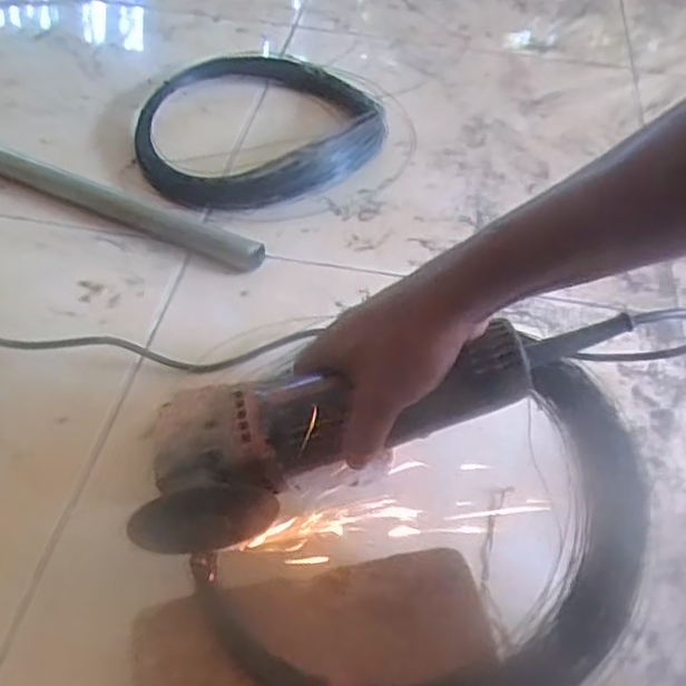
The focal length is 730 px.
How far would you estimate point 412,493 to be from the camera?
0.592 meters

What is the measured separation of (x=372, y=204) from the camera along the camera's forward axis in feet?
2.652

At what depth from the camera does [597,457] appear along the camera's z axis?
497mm

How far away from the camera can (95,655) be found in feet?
1.588

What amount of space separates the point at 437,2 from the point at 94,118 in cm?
56.4

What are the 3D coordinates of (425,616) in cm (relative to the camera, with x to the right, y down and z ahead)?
(5.4, 17.8, 47.6)

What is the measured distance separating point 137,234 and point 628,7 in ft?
2.920

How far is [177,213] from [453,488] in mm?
396

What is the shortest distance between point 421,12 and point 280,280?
578 mm

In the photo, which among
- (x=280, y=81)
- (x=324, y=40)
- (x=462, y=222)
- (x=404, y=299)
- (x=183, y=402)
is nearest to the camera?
(x=404, y=299)

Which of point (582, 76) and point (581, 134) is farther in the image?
point (582, 76)

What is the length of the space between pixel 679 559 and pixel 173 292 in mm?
495

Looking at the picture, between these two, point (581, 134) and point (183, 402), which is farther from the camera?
point (581, 134)

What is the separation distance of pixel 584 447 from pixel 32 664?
1.297 feet

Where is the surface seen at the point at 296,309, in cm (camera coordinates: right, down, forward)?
(-4.4, -3.2, 69.8)

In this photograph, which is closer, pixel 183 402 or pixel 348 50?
pixel 183 402

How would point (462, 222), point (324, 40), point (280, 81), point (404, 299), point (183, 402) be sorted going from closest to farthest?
point (404, 299), point (183, 402), point (462, 222), point (280, 81), point (324, 40)

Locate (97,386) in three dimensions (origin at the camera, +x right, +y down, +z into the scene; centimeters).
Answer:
(-21.0, 3.8, 62.4)

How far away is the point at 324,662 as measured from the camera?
44.7 centimetres

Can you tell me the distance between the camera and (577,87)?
1.029 metres

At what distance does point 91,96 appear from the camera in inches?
34.20

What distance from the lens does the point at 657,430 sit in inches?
25.43

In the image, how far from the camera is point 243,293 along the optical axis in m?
0.706
